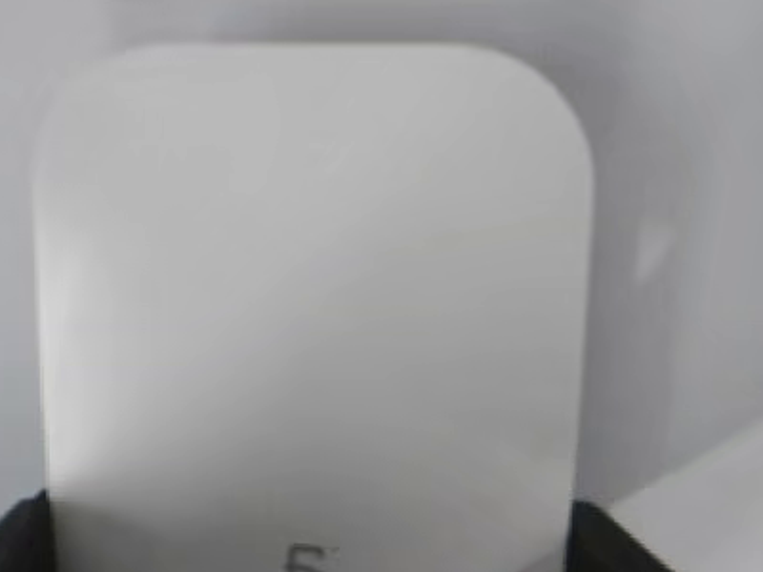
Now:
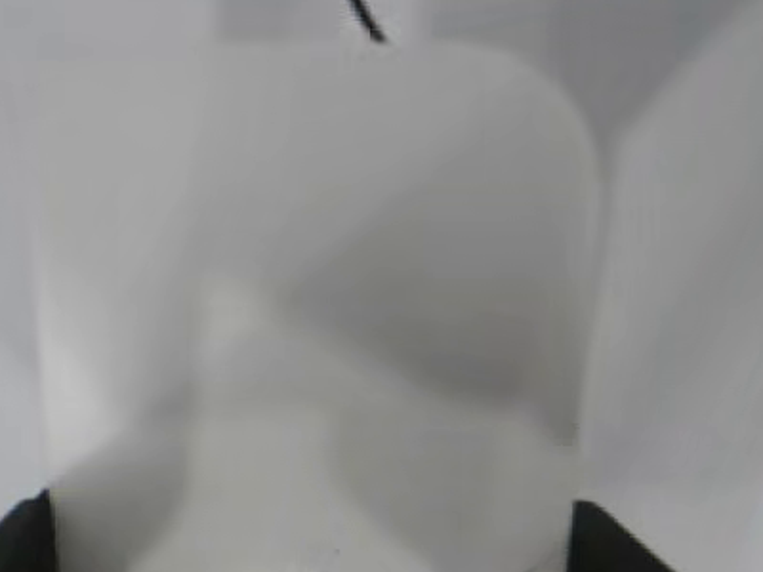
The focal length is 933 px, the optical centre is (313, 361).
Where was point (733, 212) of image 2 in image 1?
out of view
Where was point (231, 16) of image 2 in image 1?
out of view
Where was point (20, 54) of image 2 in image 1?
out of view
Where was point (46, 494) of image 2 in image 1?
on the gripper
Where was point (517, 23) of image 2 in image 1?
out of view
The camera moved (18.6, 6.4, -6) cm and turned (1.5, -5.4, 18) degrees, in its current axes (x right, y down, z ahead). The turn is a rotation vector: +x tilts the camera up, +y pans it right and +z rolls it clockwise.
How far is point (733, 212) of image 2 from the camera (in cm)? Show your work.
Same point in image 1: out of view, so can't triangulate
Depth by eye ≈ 17.5 cm
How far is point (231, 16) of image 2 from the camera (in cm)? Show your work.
Same point in image 1: out of view, so can't triangulate
Depth by eye ≈ 17.2 cm
